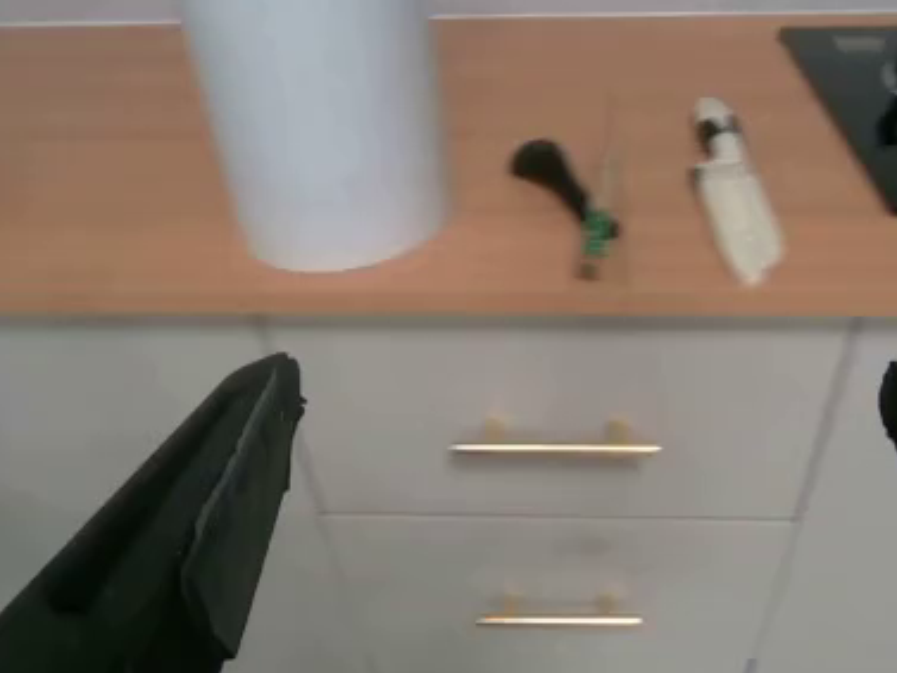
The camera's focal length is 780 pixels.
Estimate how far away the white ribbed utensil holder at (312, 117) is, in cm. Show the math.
True size ≈ 12.9 cm
Endpoints: (213, 127), (436, 105)
Size in the image = √((436 − 213)² + (127 − 105)²) = 224 px
Depth = focal length × true size ÷ size in the image = 780 × 12.9 ÷ 224 = 44.9 cm
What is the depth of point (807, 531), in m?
0.630
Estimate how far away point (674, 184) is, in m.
0.562
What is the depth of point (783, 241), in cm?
50.4
